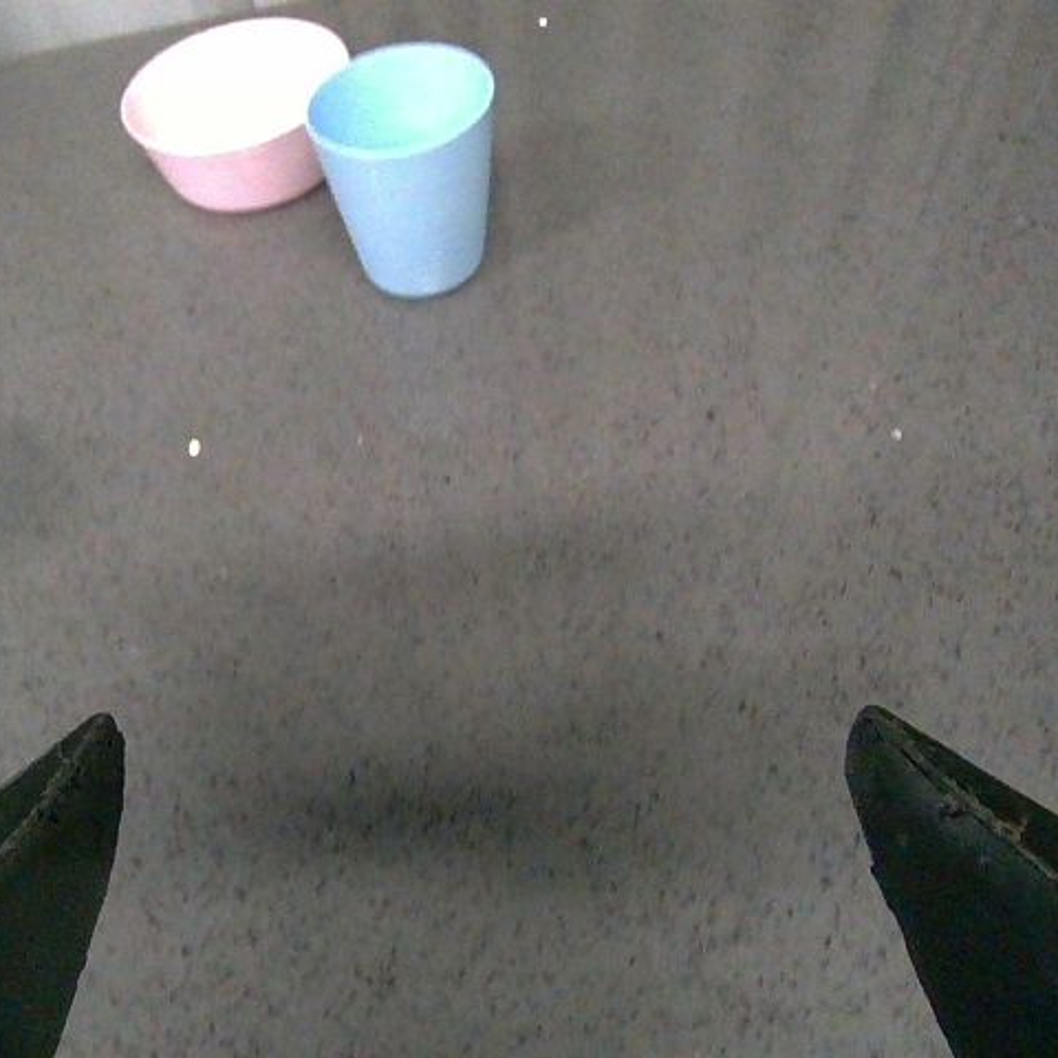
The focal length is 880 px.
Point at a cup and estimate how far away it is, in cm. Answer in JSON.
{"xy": [402, 120], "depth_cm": 38.3}
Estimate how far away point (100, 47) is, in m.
0.582
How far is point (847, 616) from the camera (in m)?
0.288
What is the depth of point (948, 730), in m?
0.264
